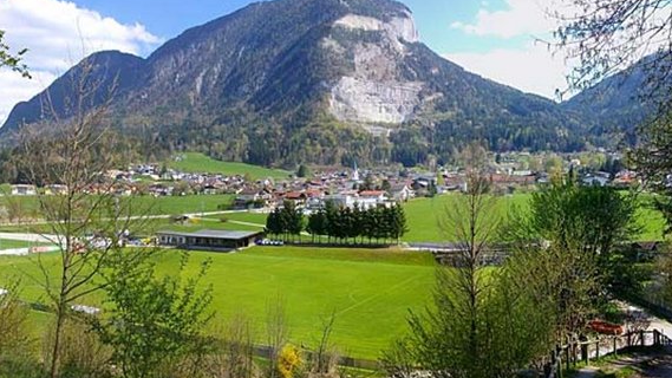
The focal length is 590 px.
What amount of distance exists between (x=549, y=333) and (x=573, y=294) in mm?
6700

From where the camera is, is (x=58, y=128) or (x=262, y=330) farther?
(x=262, y=330)

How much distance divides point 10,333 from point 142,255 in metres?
3.74

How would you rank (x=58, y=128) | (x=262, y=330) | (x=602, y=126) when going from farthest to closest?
(x=262, y=330) > (x=58, y=128) > (x=602, y=126)

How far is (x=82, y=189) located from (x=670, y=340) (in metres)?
27.6

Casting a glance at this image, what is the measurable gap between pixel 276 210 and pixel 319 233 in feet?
24.7

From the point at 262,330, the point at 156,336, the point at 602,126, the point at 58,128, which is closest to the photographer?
the point at 602,126

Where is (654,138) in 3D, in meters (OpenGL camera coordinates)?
(2.97, 0.47, -5.49)

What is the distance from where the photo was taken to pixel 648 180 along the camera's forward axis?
5.88 m

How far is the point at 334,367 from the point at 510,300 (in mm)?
15872

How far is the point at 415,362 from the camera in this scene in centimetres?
776

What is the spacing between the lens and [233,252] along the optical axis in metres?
67.4

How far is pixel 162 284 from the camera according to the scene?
7.73 meters

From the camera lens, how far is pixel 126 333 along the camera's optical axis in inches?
285

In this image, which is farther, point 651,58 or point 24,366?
point 24,366

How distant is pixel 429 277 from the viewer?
162 feet

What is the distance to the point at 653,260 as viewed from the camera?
38113 mm

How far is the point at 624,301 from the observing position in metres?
35.5

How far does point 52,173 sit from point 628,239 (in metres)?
27.6

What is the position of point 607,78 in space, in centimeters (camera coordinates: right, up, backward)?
(211, 86, -457)

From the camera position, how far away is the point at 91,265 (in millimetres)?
8924

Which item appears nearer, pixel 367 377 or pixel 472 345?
pixel 472 345

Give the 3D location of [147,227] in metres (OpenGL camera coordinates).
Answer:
(-3.35, -0.68, -10.49)
